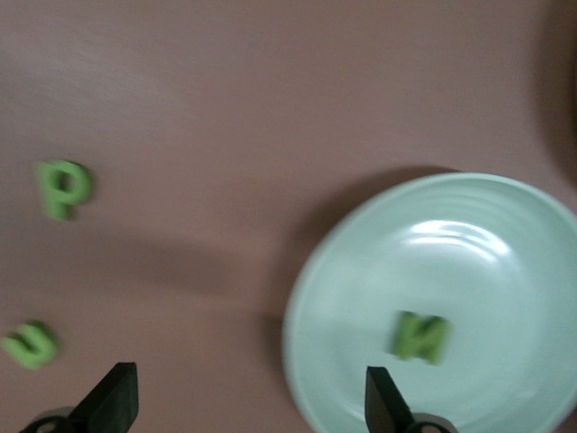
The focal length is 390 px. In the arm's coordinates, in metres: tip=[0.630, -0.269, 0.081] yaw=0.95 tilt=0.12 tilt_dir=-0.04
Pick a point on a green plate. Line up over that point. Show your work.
Green plate: at (479, 251)
Going straight down, the gripper lands at: (251, 310)
Offset right in the image ≈ 0.144 m
Offset up in the image ≈ 0.036 m
Image right, in the arm's axes = (cos(yaw), sin(yaw)) = (cos(0.95), sin(0.95)) = (0.582, 0.813)
Image up, in the arm's axes = (-sin(yaw), cos(yaw)) = (-0.813, 0.582)
Move = offset right × image right + offset up × image up = 0.144 × (0.582, 0.813) + 0.036 × (-0.813, 0.582) = (0.055, 0.138) m
Goal = tip + move = (0.630, -0.269) + (0.055, 0.138) = (0.685, -0.131) m
Length of the move = √(0.055² + 0.138²) = 0.149 m
Lined up before moving (within 0.02 m)? 0.149 ≥ 0.02, so no
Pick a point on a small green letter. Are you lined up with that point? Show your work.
Small green letter: at (65, 180)
Going straight down, the gripper lands at: (251, 310)
Offset right in the image ≈ -0.105 m
Offset up in the image ≈ 0.086 m
Image right, in the arm's axes = (cos(yaw), sin(yaw)) = (cos(0.95), sin(0.95)) = (0.582, 0.813)
Image up, in the arm's axes = (-sin(yaw), cos(yaw)) = (-0.813, 0.582)
Move = offset right × image right + offset up × image up = -0.105 × (0.582, 0.813) + 0.086 × (-0.813, 0.582) = (-0.131, -0.035) m
Goal = tip + move = (0.630, -0.269) + (-0.131, -0.035) = (0.499, -0.304) m
Length of the move = √((-0.131)² + (-0.035)²) = 0.136 m
Lined up (within 0.02 m)? 0.136 ≥ 0.02, so no
